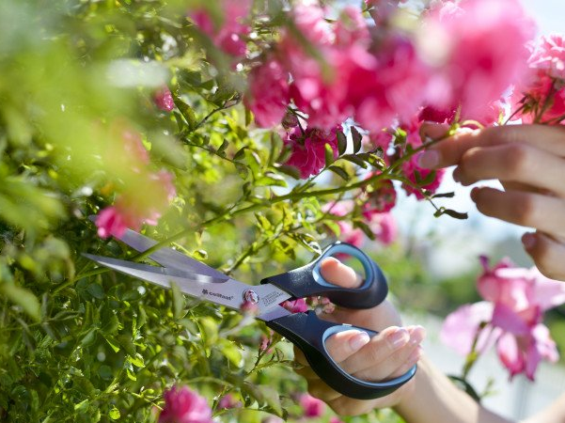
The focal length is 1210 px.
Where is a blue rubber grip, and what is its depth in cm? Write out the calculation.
Location: (322, 361)
Edges: (279, 318), (390, 393)
Size in the image = √((390 − 279)² + (393 − 318)²) = 134 px
Actual size ≈ 7.7 cm
Distance from the camera = focal length × actual size / size in the image = 1210 × 7.7 / 134 = 69.5 cm
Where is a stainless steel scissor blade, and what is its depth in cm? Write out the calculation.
Location: (205, 286)
Edges: (85, 256), (290, 312)
Size in the image = √((290 − 85)² + (312 − 256)²) = 213 px
Actual size ≈ 11.6 cm
Distance from the camera = focal length × actual size / size in the image = 1210 × 11.6 / 213 = 65.9 cm
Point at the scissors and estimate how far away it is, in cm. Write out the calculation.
Location: (270, 303)
Edges: (84, 255), (414, 368)
Size in the image = √((414 − 84)² + (368 − 255)²) = 349 px
Actual size ≈ 19.9 cm
Distance from the camera = focal length × actual size / size in the image = 1210 × 19.9 / 349 = 69.0 cm
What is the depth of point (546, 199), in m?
0.582
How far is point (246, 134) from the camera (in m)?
0.715
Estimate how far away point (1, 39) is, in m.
0.457
